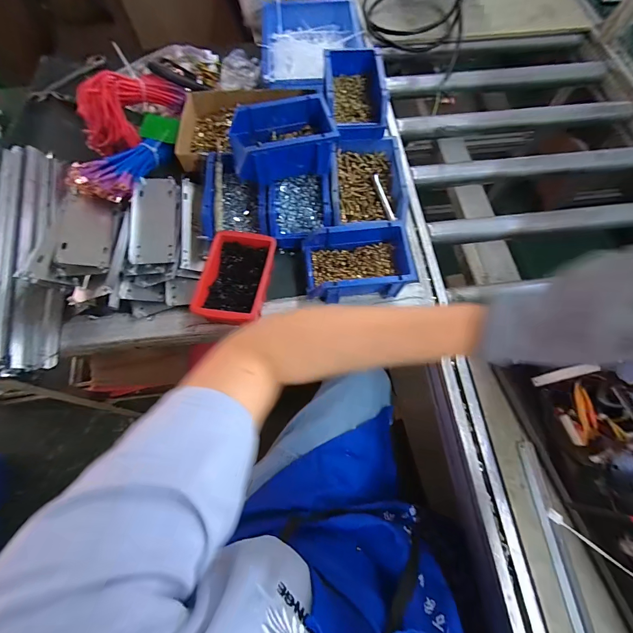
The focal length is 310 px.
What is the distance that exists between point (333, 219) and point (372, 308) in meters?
0.289

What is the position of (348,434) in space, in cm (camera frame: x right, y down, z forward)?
(5.6, 20.6, 55.0)

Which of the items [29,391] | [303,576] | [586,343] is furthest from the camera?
[29,391]

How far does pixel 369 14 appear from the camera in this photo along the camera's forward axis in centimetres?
82.9

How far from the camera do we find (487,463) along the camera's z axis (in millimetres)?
452

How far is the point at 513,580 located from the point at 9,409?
4.639 feet

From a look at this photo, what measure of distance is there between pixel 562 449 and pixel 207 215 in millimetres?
633

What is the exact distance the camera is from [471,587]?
0.480 meters

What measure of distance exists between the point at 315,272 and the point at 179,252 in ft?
0.723

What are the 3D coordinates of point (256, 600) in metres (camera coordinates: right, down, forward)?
(-0.037, 0.177, 0.196)

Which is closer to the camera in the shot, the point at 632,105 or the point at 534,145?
the point at 632,105

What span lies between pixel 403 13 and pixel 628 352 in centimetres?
106.9

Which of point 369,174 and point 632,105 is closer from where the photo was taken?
point 369,174

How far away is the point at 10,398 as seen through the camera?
1059 mm

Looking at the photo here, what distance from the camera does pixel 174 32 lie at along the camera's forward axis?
1.338 metres

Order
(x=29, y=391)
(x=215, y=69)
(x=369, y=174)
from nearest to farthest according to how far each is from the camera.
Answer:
(x=369, y=174), (x=215, y=69), (x=29, y=391)

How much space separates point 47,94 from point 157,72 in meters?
0.294

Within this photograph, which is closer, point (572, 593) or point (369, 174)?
point (572, 593)

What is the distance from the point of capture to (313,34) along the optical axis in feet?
2.402

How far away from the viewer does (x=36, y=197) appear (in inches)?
21.01

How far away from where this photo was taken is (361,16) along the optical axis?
0.809 m

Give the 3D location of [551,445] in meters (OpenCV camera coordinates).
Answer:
(0.338, 0.186, 0.450)

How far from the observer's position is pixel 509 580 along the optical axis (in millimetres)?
400
